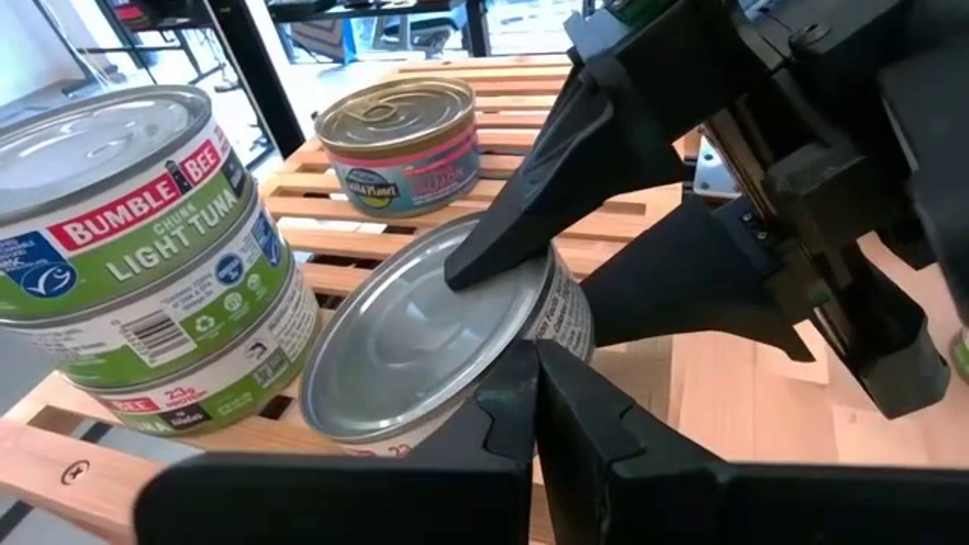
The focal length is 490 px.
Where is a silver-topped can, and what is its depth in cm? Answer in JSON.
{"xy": [432, 341], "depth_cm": 13.0}
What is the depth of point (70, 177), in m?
0.12
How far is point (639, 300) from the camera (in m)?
0.15
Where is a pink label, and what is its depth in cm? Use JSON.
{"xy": [436, 174], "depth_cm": 25.0}
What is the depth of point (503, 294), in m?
0.13
